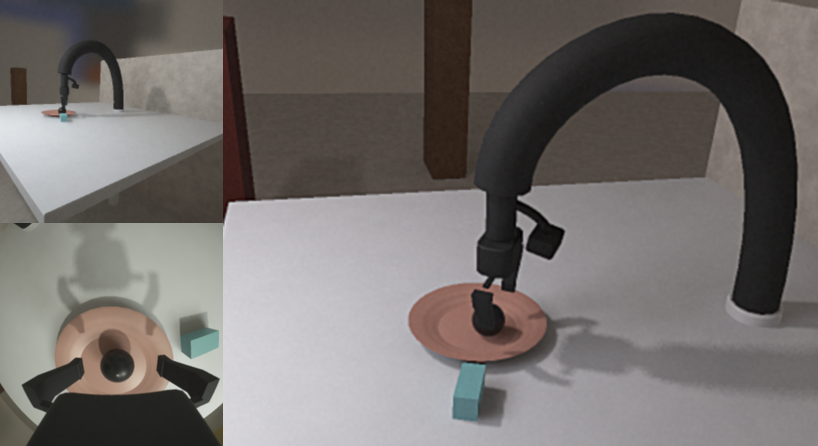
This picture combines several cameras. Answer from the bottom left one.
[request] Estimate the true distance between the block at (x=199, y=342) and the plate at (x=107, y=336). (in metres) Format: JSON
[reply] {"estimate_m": 0.148}
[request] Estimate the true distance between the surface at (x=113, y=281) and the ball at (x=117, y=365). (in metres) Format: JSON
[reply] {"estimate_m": 0.125}
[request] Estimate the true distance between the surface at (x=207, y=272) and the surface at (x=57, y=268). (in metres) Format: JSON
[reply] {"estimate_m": 0.298}
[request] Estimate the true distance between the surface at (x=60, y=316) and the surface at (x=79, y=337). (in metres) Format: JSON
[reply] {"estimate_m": 0.056}
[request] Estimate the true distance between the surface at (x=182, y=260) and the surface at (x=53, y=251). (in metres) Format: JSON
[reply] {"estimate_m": 0.254}
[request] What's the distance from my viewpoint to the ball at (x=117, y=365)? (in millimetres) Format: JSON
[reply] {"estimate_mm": 129}
